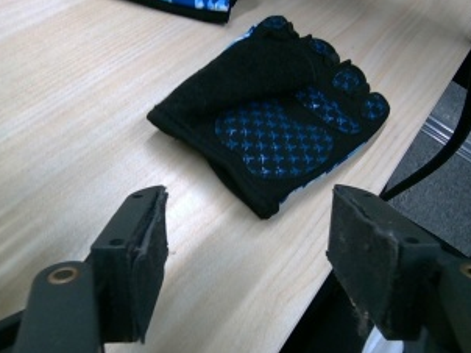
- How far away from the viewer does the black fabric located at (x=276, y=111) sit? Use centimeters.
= 16.3
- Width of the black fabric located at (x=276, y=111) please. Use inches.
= 3.0
